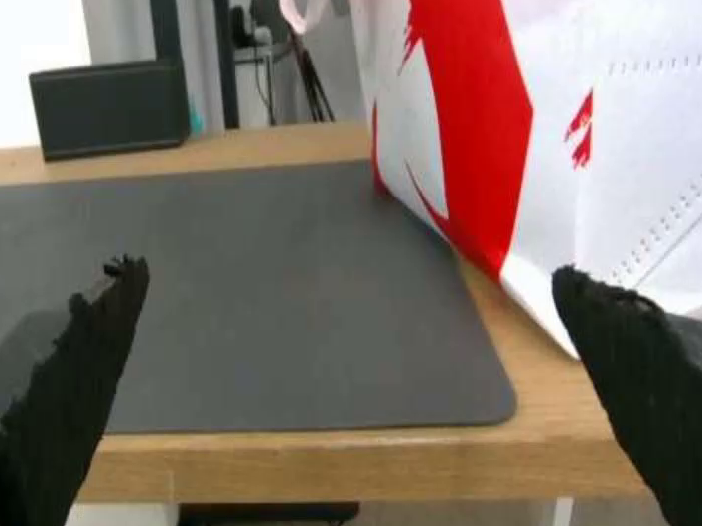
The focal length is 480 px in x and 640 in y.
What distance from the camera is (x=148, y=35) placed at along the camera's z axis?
100.5 centimetres

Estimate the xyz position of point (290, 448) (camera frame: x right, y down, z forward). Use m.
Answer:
(-0.023, 0.053, 0.181)

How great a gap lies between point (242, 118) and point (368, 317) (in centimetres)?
168.5

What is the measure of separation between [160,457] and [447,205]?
17.6 centimetres

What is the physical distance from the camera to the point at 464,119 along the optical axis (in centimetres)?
24.0

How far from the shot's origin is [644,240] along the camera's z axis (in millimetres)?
229

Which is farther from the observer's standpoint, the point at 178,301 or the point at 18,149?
the point at 18,149

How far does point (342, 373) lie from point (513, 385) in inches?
2.93

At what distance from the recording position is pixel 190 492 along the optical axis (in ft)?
0.600

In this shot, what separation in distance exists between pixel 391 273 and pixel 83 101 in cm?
58.0

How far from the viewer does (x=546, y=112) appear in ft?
0.712

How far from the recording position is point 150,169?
0.591 metres

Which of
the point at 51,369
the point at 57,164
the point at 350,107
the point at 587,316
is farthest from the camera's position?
the point at 350,107

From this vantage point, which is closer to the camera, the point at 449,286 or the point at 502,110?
the point at 502,110

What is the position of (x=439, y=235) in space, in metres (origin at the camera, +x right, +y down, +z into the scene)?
(0.061, -0.015, 0.345)

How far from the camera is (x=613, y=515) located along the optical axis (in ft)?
3.933

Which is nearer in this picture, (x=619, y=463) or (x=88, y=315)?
(x=88, y=315)

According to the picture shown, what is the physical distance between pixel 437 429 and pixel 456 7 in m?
0.143

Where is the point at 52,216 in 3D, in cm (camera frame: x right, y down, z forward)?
(-28.5, -3.3, 43.4)

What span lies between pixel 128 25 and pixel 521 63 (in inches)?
36.67

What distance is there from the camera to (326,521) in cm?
121.5

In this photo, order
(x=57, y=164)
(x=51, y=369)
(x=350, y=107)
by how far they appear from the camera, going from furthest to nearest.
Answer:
1. (x=350, y=107)
2. (x=57, y=164)
3. (x=51, y=369)

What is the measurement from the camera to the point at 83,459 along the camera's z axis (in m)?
0.090
